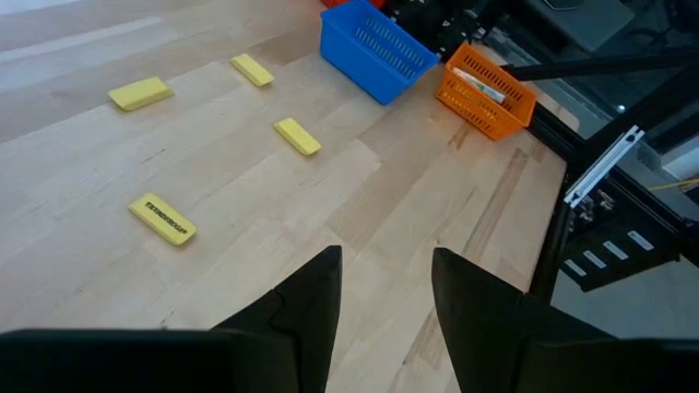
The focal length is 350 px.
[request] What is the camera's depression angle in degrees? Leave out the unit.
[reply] 50
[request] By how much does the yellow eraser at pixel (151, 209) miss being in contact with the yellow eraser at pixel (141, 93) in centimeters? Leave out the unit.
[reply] 10
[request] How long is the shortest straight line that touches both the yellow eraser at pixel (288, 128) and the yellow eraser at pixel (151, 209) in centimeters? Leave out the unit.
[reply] 15
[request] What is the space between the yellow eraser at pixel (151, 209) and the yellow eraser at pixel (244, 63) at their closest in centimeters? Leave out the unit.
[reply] 20
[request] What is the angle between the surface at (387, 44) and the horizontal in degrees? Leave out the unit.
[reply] 77
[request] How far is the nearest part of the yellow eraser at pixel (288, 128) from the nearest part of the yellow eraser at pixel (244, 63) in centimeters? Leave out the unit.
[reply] 6
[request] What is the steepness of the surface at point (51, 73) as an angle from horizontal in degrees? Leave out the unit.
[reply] 0
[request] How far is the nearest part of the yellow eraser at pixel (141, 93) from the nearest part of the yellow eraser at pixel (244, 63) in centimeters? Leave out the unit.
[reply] 10
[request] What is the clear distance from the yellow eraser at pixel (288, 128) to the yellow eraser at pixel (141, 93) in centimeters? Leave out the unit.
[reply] 11
